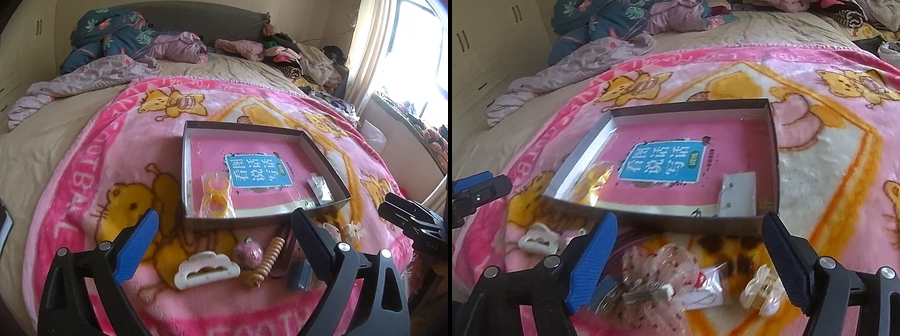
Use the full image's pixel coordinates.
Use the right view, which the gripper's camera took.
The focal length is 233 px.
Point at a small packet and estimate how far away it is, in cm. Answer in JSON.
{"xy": [739, 193], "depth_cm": 25.7}
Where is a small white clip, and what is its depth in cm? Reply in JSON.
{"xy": [762, 289], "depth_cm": 16.8}
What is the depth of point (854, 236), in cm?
18.9
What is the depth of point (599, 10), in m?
1.114
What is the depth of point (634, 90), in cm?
57.9
